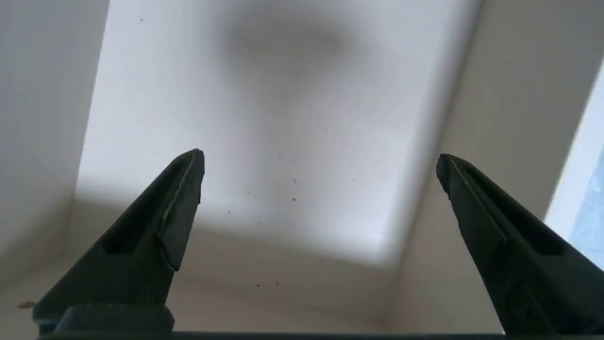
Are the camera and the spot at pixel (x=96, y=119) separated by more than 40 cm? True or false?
False
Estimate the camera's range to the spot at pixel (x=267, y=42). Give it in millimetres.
278 mm
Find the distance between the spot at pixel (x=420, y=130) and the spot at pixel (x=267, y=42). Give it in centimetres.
16.4 cm
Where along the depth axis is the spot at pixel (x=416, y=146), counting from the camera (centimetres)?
29.8 cm
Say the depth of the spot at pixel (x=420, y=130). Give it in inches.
11.6 in
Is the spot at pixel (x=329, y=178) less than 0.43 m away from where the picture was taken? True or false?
True
